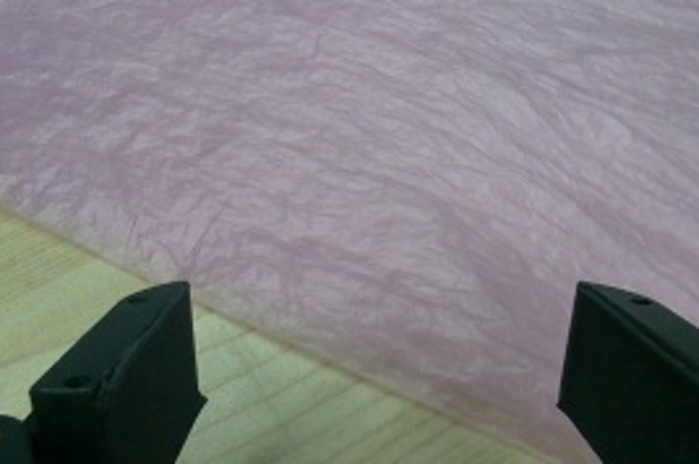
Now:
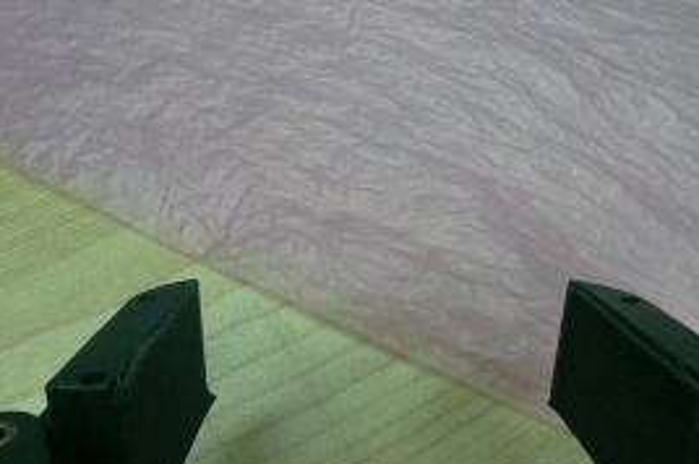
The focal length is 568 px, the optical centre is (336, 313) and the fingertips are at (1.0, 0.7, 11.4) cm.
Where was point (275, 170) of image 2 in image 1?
[240, 198]
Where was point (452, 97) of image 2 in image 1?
[414, 121]
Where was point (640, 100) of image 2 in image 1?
[596, 119]
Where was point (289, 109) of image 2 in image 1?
[255, 136]
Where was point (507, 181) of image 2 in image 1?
[466, 203]
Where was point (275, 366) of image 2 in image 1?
[239, 391]
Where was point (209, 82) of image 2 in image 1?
[178, 111]
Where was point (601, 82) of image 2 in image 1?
[558, 102]
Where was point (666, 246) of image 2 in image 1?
[620, 264]
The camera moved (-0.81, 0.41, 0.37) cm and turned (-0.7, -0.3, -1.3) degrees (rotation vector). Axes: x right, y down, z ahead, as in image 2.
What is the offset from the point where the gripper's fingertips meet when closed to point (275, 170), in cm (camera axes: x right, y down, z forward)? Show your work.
Match in image 1: (240, 198)
Lens distortion: small
Without the rotation = (240, 198) rotated by (0.7, 0.3, 1.3) degrees = (246, 189)
Shift in x = 246 - 275 = -29 px
Pixels from centre = 246 - 336 = -90 px
Depth = (focal length * move right - pixels from centre * move ahead) / shift = (568 * (-0.81) - (-90) * 0.37) / (-29) = (-460.08 - (-33.3)) / (-29) = -426.78 / (-29) = 14.7 cm
Right of the camera = (x - centre x) * depth / focal length = (275 - 336) * 14.7 / 568 = -1.6 cm
Down from the camera = (y - centre y) * depth / focal length = (170 - 313) * 14.7 / 568 = -3.7 cm
Offset = (right, down, depth) - fingertips = (-1.6, -3.7, 14.7) - (1.0, 0.7, 11.4) = (-2.6, -4.4, 3.3) cm
Between the fingers? no
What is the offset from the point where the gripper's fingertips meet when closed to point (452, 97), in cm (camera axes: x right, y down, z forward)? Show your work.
Match in image 1: (414, 121)
Lens distortion: small
Without the rotation = (414, 121) rotated by (0.7, 0.3, 1.3) degrees = (422, 115)
Shift in x = 422 - 452 = -30 px
Pixels from centre = 422 - 336 = 86 px
Depth = (focal length * move right - pixels from centre * move ahead) / shift = (568 * (-0.81) - 86 * 0.37) / (-30) = (-460.08 - 31.82) / (-30) = -491.9 / (-30) = 16.4 cm
Right of the camera = (x - centre x) * depth / focal length = (452 - 336) * 16.4 / 568 = 3.3 cm
Down from the camera = (y - centre y) * depth / focal length = (97 - 313) * 16.4 / 568 = -6.2 cm
Offset = (right, down, depth) - fingertips = (3.3, -6.2, 16.4) - (1.0, 0.7, 11.4) = (2.3, -6.9, 5.0) cm
Between the fingers? no
